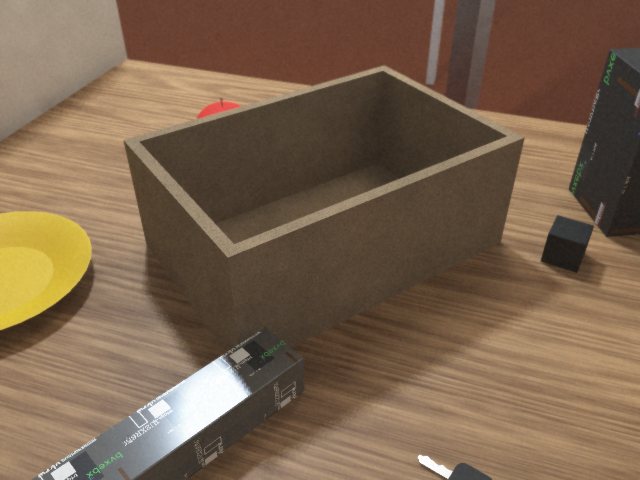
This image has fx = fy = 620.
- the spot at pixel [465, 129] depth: 60 cm
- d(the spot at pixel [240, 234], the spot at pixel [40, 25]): 45 cm
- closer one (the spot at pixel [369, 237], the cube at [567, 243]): The spot at pixel [369, 237]
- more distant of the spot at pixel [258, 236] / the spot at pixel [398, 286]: The spot at pixel [398, 286]
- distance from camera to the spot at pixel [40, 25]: 83 cm
